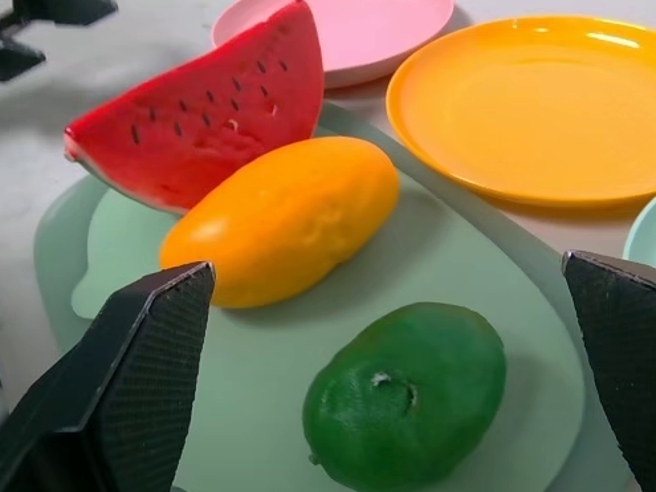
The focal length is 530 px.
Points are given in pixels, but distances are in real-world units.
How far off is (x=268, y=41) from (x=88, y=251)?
0.484 ft

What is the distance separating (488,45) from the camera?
14.06 inches

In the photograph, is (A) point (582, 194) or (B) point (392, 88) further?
(B) point (392, 88)

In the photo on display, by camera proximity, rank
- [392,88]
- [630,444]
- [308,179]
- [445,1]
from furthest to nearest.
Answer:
[445,1]
[392,88]
[308,179]
[630,444]

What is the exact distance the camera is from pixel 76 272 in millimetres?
271

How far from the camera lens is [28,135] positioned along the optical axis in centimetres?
39.1

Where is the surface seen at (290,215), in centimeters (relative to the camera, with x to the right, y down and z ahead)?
(-1.5, -1.2, 20.9)

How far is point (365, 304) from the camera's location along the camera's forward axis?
0.223 meters

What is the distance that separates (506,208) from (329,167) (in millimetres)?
93

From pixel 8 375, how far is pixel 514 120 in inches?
11.45

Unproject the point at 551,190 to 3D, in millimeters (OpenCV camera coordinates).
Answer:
(110, -27, 254)

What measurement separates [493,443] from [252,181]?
0.437 ft

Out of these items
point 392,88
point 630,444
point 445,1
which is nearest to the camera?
point 630,444

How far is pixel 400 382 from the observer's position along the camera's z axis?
154 mm

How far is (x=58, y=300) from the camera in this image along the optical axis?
0.853 feet

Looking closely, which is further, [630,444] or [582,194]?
[582,194]

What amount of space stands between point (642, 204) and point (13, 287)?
1.036 feet

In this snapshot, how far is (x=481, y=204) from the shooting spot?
0.257 meters

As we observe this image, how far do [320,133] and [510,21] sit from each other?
0.164 meters

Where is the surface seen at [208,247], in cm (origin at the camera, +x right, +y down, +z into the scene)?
(-4.6, 0.0, 20.5)

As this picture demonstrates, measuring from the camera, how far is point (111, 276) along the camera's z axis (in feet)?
0.863

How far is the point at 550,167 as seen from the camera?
26.7cm

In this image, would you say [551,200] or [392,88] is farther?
[392,88]
